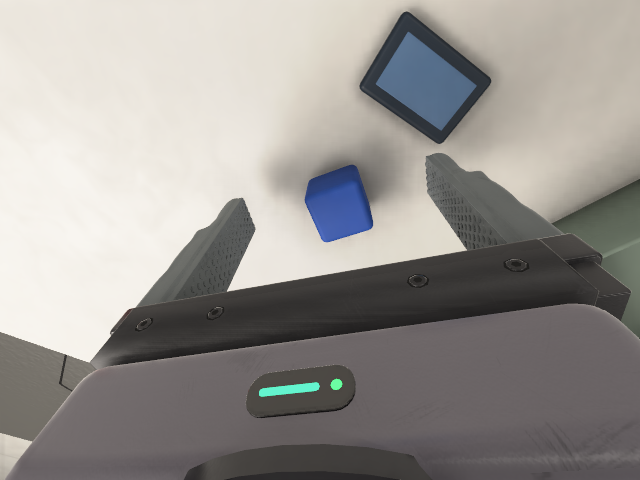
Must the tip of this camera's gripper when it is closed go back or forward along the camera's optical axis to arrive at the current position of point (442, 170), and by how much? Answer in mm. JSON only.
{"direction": "back", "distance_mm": 38}

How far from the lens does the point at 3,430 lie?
6.874 feet

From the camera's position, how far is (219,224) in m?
0.157

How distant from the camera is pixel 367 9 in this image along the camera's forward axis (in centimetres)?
15.5

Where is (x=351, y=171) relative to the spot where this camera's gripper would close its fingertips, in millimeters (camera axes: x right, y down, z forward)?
(11, -15, 0)

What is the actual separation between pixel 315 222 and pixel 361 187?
35 mm

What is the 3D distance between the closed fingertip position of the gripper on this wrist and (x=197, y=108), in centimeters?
10.0

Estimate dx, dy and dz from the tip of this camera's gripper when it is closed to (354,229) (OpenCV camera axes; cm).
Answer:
(1.3, 2.1, 0.1)

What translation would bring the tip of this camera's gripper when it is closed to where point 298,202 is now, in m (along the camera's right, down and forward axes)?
(-0.024, 0.000, 0.031)

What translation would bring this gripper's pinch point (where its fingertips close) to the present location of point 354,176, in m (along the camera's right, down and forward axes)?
(0.012, -0.010, -0.008)

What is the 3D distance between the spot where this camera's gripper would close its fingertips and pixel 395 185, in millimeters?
49

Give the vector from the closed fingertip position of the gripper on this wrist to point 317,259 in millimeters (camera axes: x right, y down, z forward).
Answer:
(-11, 43, 57)

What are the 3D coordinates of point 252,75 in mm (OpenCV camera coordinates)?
(-39, -96, 173)

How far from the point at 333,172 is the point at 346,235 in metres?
0.043

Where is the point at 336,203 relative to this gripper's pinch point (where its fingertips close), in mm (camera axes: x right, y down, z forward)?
(1, 6, -8)

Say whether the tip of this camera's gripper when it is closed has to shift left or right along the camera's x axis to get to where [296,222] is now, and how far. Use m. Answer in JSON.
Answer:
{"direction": "left", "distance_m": 0.026}

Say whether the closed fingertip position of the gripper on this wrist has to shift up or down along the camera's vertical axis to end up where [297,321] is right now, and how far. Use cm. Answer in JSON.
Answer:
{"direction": "down", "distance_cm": 4.6}

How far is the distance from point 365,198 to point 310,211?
0.034 meters

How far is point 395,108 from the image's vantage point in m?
0.172

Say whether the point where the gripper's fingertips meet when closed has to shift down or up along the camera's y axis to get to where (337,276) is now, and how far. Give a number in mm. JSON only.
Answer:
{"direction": "down", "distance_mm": 37}
